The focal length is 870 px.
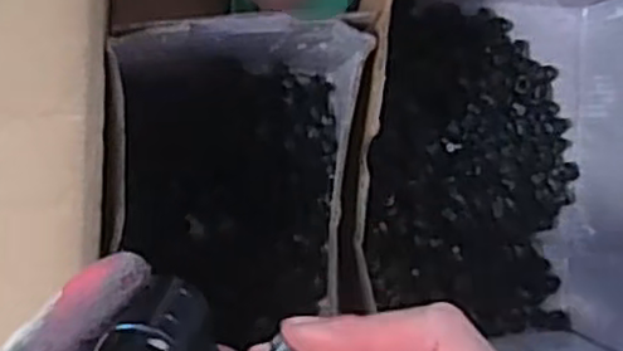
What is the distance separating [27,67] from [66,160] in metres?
0.041

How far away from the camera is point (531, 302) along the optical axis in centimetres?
51.6

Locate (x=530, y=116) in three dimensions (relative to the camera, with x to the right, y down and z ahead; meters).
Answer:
(0.124, -0.034, 0.509)

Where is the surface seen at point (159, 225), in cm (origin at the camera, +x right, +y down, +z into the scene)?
(-8.5, 2.8, 47.9)

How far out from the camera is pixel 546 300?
0.523m

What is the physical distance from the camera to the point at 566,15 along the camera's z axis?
0.516 meters

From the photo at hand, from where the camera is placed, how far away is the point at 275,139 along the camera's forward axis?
1.583 ft

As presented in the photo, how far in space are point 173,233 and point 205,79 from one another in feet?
0.286

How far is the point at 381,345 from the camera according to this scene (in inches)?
10.29

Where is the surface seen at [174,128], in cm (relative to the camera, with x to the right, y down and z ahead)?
(-7.7, -2.6, 47.9)

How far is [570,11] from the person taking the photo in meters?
0.516

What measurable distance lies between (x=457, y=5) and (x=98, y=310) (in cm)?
31.5

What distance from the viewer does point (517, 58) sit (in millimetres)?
509

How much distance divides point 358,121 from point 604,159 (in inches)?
6.53

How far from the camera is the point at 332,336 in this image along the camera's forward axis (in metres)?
0.264

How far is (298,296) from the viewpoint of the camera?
0.469 m

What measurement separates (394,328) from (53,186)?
159 mm

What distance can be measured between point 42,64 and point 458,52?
0.247m
